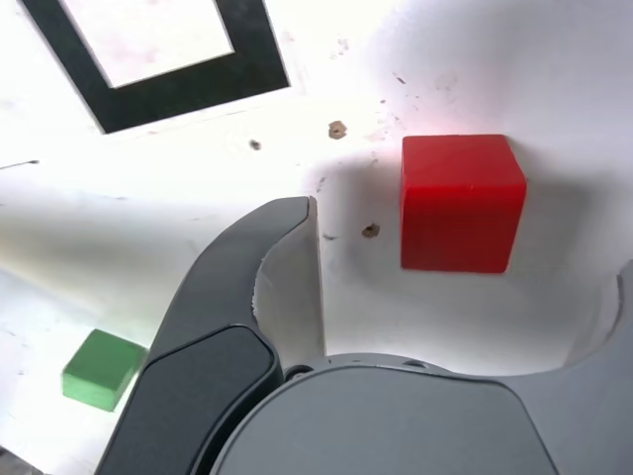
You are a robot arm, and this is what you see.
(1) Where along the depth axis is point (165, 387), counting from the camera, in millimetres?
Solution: 66 mm.
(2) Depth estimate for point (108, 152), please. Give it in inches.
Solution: 7.4 in.
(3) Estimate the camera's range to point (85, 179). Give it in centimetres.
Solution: 20.2 cm.
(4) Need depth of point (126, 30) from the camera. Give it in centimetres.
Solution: 15.0 cm.
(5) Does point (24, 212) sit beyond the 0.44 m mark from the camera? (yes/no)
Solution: No.
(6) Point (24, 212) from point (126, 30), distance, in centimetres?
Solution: 14.1 cm.
